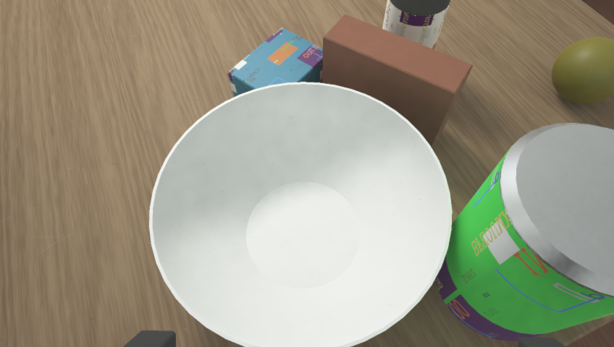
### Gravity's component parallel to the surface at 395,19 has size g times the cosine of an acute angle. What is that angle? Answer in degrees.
0

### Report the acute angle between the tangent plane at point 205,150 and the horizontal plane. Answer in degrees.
65

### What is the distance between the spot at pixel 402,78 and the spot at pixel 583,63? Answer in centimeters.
14.0

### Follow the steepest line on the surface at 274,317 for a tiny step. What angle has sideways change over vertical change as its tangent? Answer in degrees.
46

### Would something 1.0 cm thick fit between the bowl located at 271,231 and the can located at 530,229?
no

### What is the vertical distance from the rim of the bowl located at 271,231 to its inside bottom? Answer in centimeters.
5.5

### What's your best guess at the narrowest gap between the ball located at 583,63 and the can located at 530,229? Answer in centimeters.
11.8

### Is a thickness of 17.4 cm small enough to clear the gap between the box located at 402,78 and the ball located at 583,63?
no

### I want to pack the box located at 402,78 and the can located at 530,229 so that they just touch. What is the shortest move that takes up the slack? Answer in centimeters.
5.7

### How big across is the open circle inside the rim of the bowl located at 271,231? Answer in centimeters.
15.4

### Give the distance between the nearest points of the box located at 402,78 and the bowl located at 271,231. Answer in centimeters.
2.3

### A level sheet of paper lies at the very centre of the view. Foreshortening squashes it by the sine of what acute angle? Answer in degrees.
59

